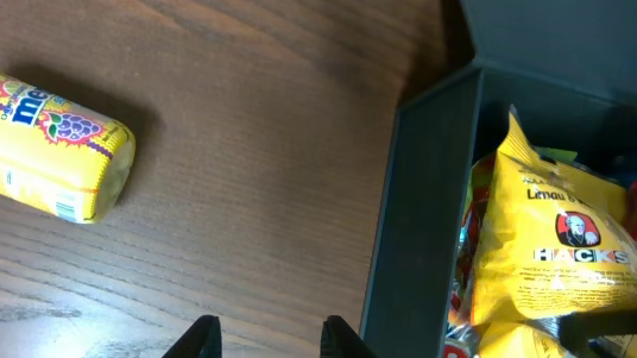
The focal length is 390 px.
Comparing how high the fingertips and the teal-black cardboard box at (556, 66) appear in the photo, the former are lower.
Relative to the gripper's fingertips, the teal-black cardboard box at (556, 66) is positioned 14.2cm to the right, 4.9cm up and 12.6cm forward.
